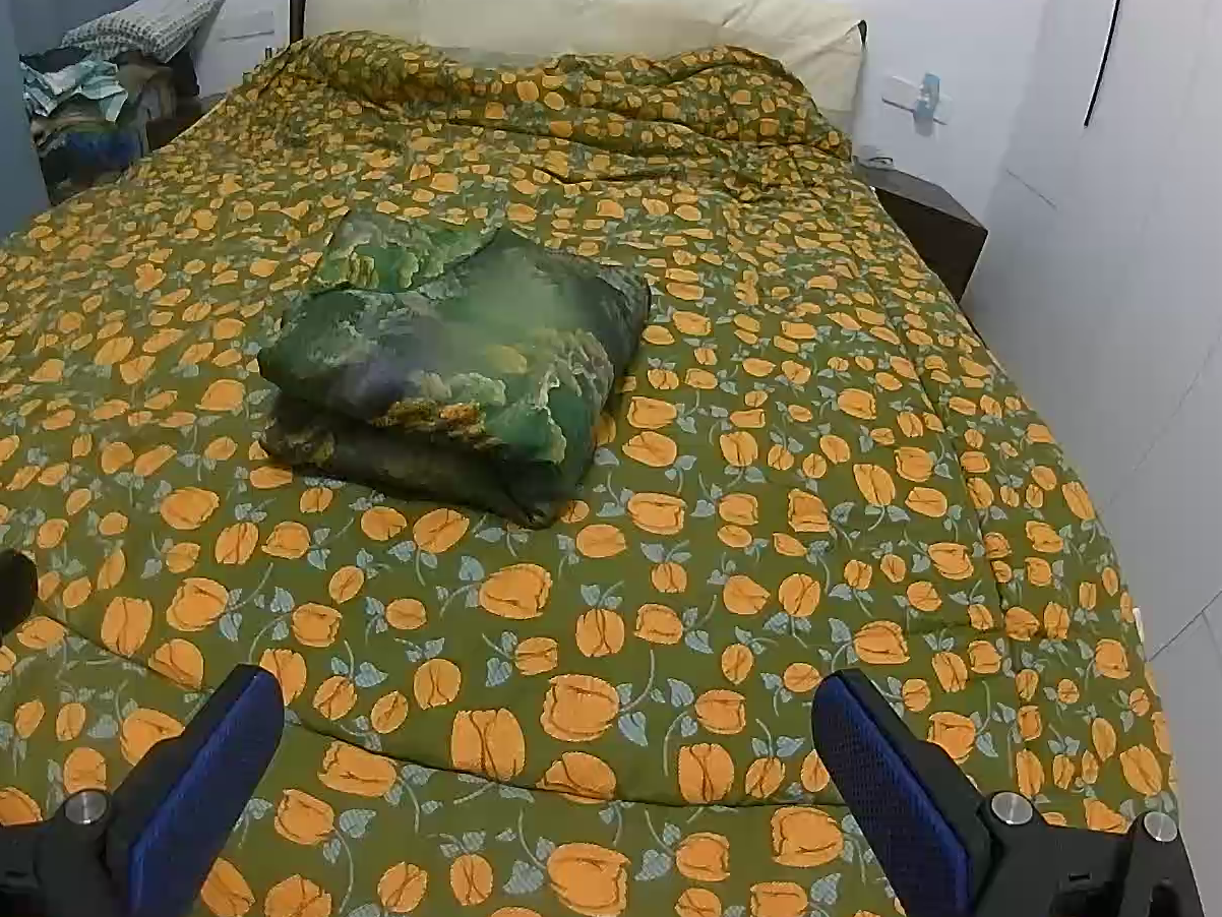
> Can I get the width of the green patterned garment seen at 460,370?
27.6 cm.
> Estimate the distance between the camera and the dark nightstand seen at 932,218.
140.5 cm.
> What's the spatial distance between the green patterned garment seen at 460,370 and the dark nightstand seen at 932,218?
165.8 cm.
